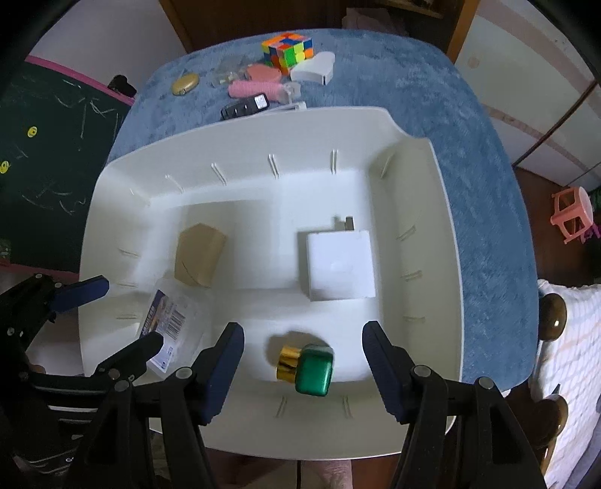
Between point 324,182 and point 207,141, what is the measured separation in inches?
4.72

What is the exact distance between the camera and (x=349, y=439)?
0.410ft

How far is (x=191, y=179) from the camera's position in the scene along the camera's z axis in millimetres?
219

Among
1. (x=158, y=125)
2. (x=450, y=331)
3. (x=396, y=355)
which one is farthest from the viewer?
(x=158, y=125)

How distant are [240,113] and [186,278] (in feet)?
0.660

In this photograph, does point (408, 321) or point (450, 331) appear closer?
point (450, 331)

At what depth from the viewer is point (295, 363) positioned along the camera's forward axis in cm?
17.3

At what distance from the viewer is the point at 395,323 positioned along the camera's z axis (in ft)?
0.644

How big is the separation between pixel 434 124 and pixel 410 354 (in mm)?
278

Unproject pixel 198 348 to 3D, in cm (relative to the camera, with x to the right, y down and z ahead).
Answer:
(-10.6, 8.3, 20.7)

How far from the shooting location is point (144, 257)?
0.751 feet

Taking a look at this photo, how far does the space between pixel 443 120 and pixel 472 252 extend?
0.607 feet

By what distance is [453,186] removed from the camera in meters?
0.212

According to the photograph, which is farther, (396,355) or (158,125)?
(158,125)

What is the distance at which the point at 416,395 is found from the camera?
0.200ft

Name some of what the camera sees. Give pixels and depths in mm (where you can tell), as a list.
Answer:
- white case [314,68]: 237 mm
- black remote [244,107]: 227 mm
- colour cube [288,51]
- pink tube [255,88]: 237 mm

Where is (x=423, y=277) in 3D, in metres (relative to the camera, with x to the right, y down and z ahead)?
(0.093, 0.009, 0.165)

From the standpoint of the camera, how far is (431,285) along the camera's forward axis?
0.499 ft
